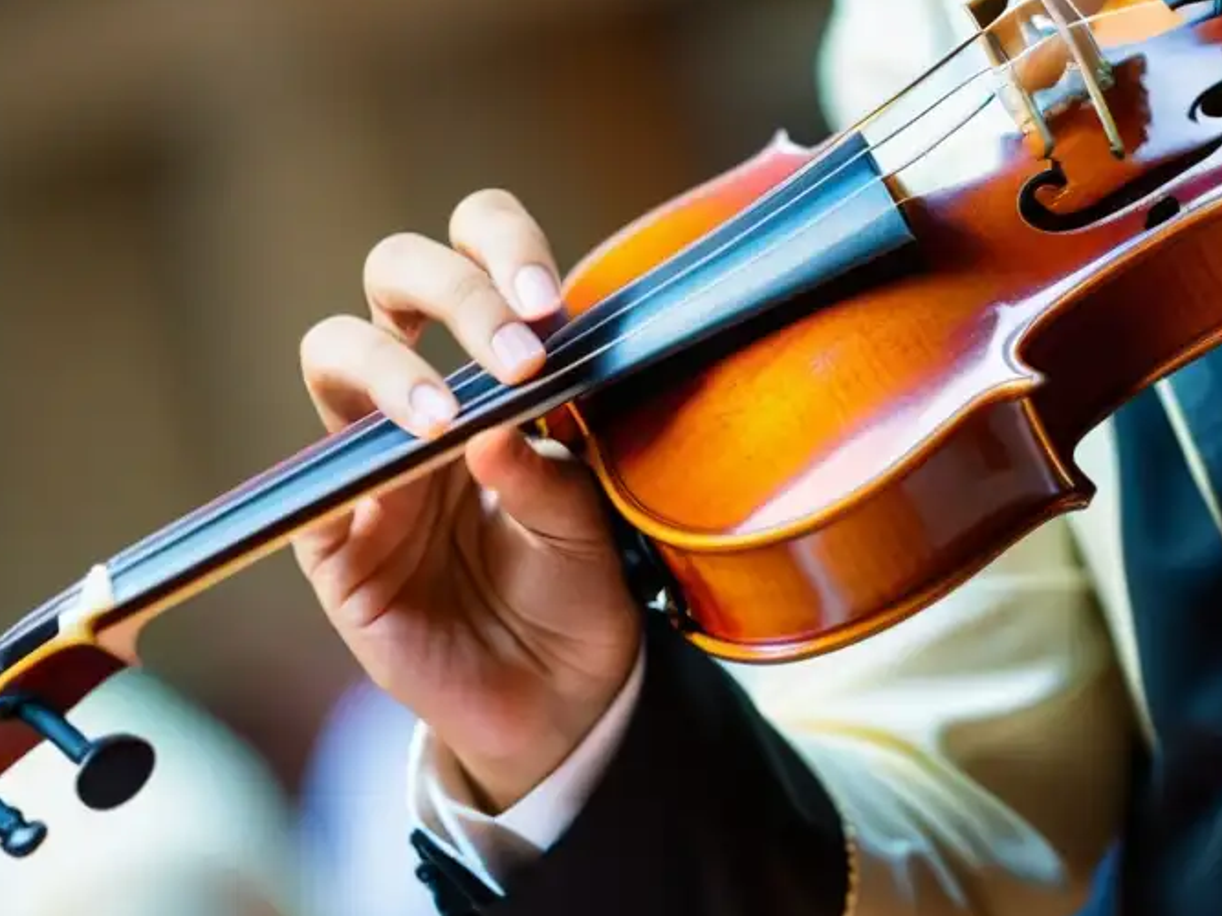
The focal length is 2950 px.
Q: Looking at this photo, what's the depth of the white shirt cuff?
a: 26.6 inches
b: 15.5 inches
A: a: 26.6 inches
